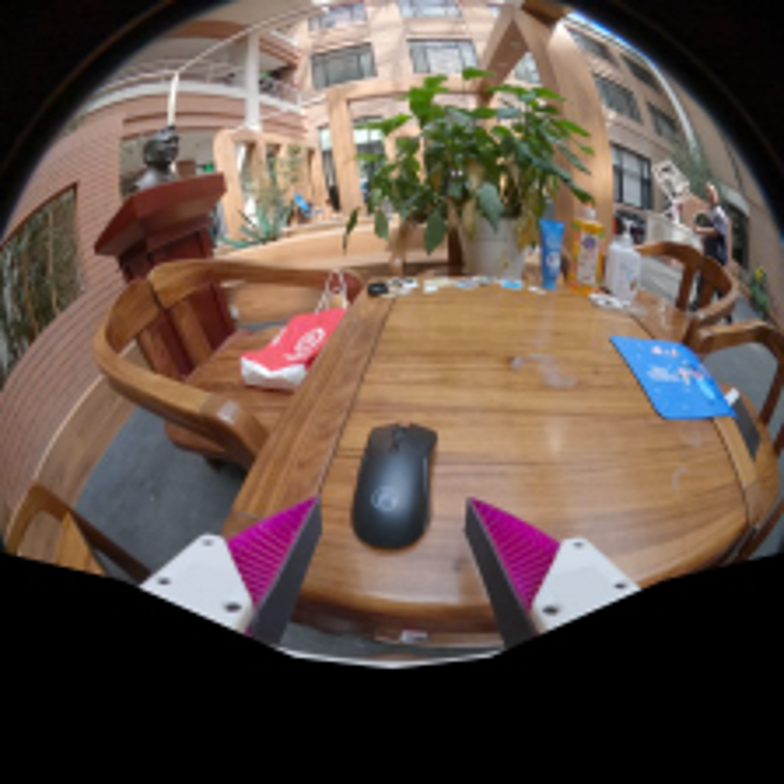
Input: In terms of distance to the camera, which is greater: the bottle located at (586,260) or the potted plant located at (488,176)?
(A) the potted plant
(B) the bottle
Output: A
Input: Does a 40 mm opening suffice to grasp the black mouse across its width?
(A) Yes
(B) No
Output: B
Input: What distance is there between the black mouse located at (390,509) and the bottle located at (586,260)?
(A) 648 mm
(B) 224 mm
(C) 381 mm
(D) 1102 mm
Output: A
